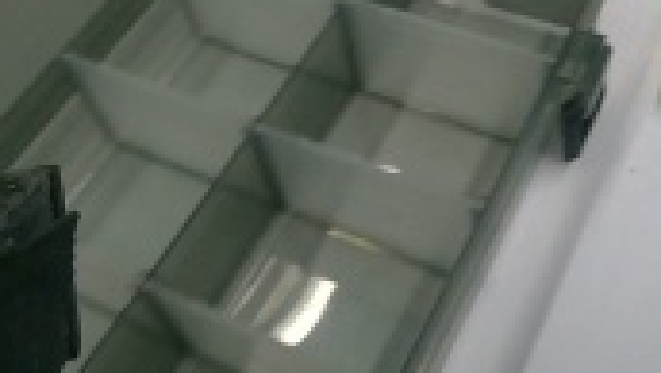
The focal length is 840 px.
Of point (117,236) and point (528,151), the lower depth value goes to point (528,151).
Of point (224,232) and point (105,163), the one farther from the camera is point (105,163).
The depth of point (290,167) is 8.8 inches.
The camera sees point (109,148) at a depth of 10.6 inches.
The photo places point (263,67) at a depth of 11.1 inches.
Straight-line distance, point (117,236) to point (263,67): 2.9 inches.
